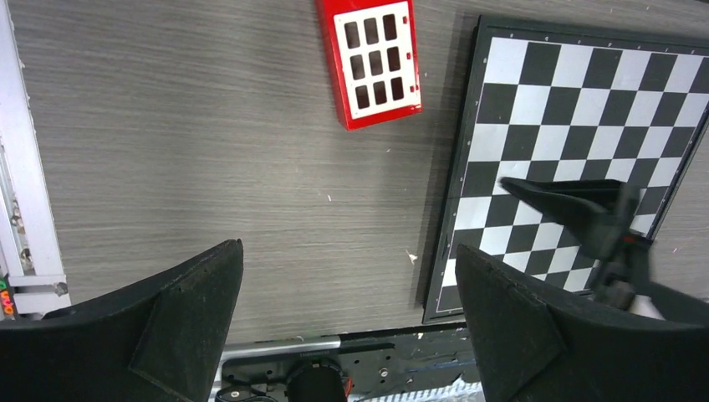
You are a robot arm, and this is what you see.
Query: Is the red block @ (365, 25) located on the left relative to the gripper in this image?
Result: No.
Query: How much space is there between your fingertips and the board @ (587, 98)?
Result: Around 32.2 cm.
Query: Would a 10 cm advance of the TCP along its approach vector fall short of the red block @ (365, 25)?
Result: Yes.
